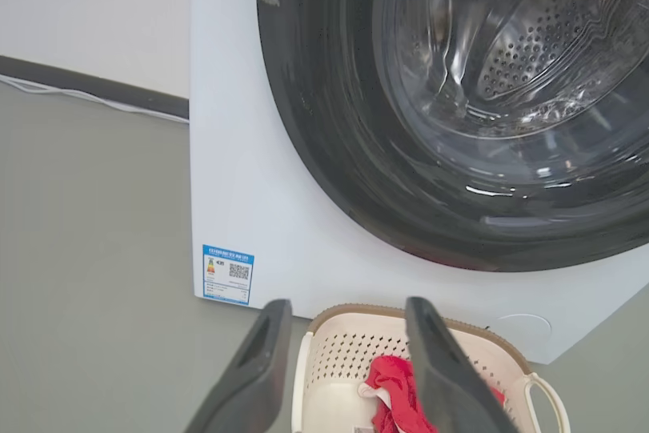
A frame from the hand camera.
**The washing machine at x=481, y=138 and the blue-bordered label at x=229, y=266: which of them is farther from the lens?**
That would be the blue-bordered label.

**The blue-bordered label at x=229, y=266 less wide than 9 cm? Reply YES or NO.**
YES

**How far is the basket at x=357, y=332 from where the picture was taken?**
53.3 cm, roughly.

